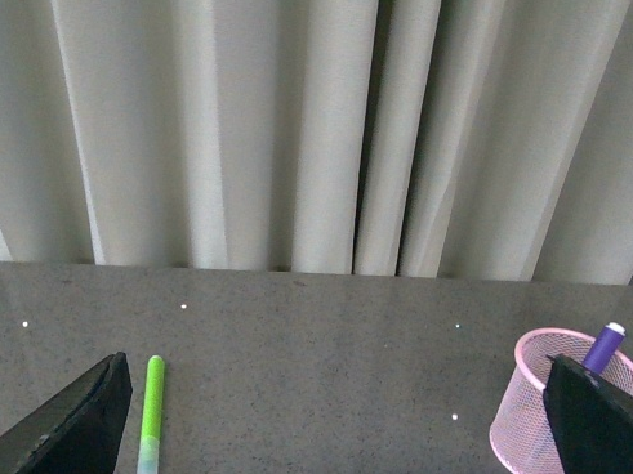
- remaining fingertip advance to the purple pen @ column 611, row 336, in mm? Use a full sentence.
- Moving straight along its axis, the tool tip reaches the level of the purple pen @ column 611, row 336 after 231 millimetres.
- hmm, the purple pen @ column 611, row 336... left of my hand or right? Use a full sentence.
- From the hand's current position, the purple pen @ column 611, row 336 is to the right.
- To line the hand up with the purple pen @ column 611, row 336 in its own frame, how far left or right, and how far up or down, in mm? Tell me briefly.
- Go 239 millimetres to the right and 169 millimetres down.
